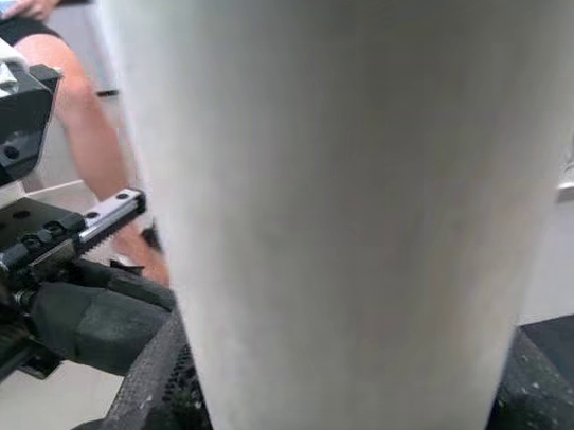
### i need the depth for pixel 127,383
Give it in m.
0.066 m

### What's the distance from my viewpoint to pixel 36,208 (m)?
0.165 m

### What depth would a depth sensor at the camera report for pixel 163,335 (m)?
0.075 m

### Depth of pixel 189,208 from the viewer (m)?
0.050 m

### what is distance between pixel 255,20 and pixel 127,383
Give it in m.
0.056 m

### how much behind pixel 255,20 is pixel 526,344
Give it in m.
0.030 m

